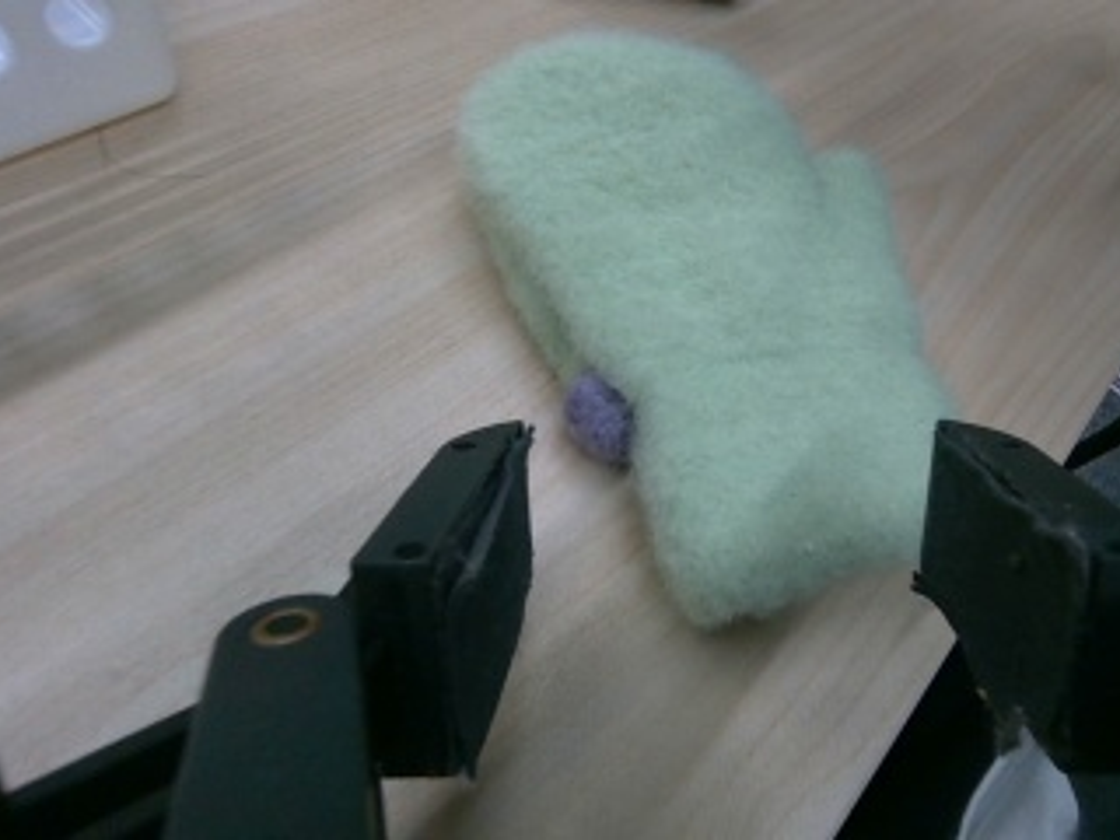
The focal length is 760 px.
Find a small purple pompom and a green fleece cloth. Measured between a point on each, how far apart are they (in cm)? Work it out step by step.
Small purple pompom: at (596, 411), depth ~ 12.2 cm
Green fleece cloth: at (694, 253), depth ~ 13.2 cm
Gap in the image plane ~ 3.2 cm
Depth gap = 13.2 - 12.2 = 1.0 cm
Total distance = sqrt(gap in the image plane**2 + depth gap**2) = sqrt(3.2**2 + 1.0**2) = 3.4 cm
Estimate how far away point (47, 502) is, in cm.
10.5
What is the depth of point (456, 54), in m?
0.175
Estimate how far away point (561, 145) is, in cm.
13.7
